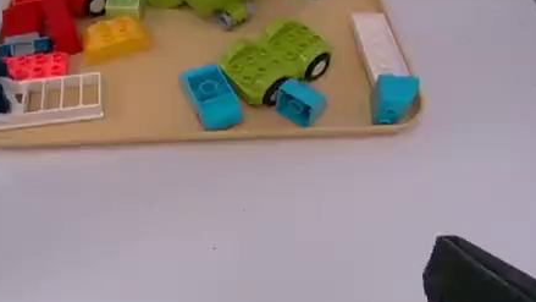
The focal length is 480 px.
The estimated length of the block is 5.9cm.
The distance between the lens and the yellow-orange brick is 43.7cm.
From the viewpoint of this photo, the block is 39.0cm away.
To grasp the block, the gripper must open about 3.7cm.
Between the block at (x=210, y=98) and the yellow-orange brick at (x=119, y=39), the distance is 10.8cm.
